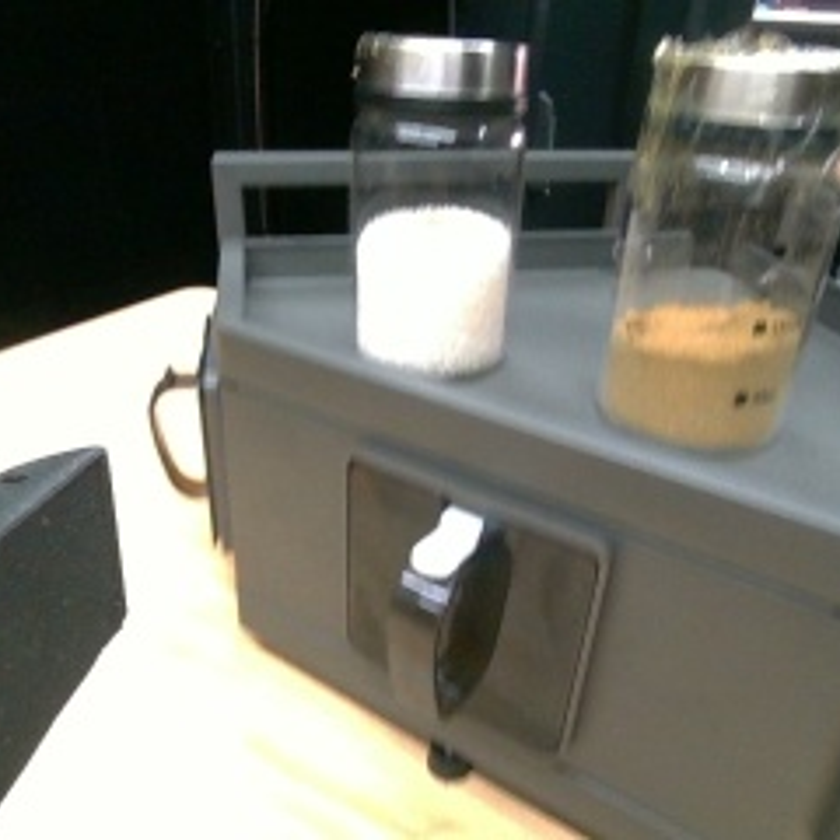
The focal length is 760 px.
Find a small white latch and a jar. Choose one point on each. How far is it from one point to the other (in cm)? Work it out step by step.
Small white latch: at (439, 551), depth ≈ 16.7 cm
Jar: at (439, 85), depth ≈ 20.8 cm
Gap in the image plane ≈ 12.0 cm
Depth gap = 20.8 - 16.7 = 4.1 cm
Straight-line distance = √(gap in the image plane² + depth gap²) = √(12.0² + 4.1²) = 12.7 cm
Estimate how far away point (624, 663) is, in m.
0.169
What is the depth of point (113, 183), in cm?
120.1
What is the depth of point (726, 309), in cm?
19.6
